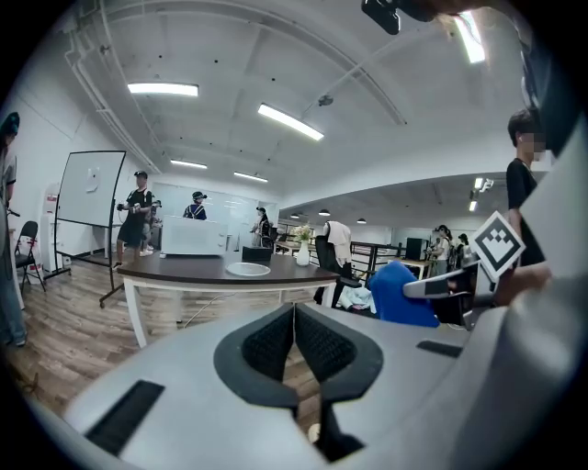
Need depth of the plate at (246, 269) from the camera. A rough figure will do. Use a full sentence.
The z-distance from the camera to the plate at (246, 269) is 0.8 m.

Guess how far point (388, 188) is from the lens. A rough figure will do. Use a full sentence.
Judging by eye, point (388, 188) is 2.6 m from the camera.

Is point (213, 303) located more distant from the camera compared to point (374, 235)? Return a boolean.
False

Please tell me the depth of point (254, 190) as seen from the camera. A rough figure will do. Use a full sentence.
Judging by eye, point (254, 190) is 5.7 m from the camera.

